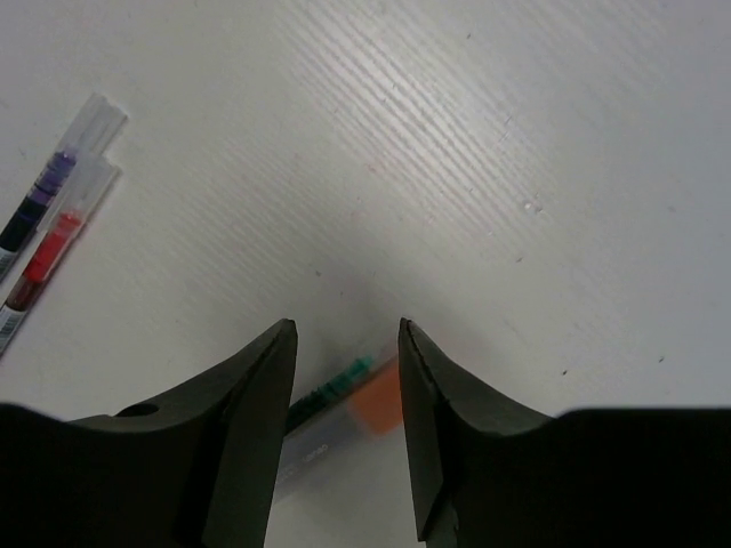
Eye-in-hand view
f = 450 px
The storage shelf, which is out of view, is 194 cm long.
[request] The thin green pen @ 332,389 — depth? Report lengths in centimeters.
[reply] 20.9 cm or so.
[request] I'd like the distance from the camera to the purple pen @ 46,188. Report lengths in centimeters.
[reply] Estimated at 19.7 cm.
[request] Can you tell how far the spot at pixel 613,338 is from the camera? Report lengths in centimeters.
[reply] 20.4 cm from the camera.
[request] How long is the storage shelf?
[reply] The storage shelf is 194 cm long.
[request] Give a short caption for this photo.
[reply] Gripper above pens on a pale surface
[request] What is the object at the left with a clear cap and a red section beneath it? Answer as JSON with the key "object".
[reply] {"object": "pen"}
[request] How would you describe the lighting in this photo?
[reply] Dim, with soft shadows
